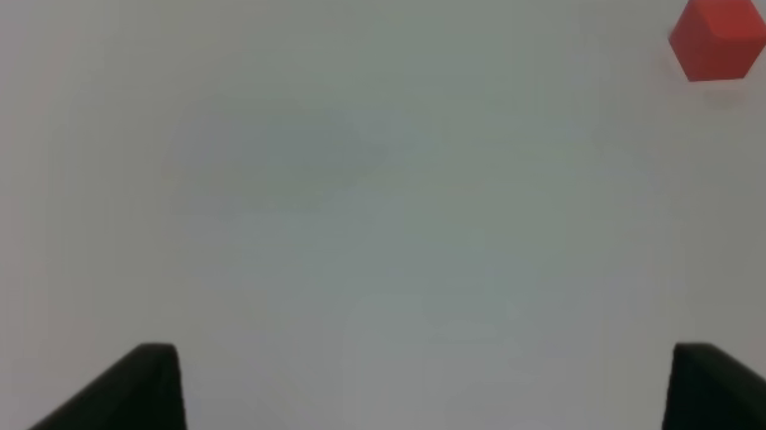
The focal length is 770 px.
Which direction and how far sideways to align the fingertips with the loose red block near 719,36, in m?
Right by 0.178 meters.
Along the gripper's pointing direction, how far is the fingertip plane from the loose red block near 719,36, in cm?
34.4 centimeters.
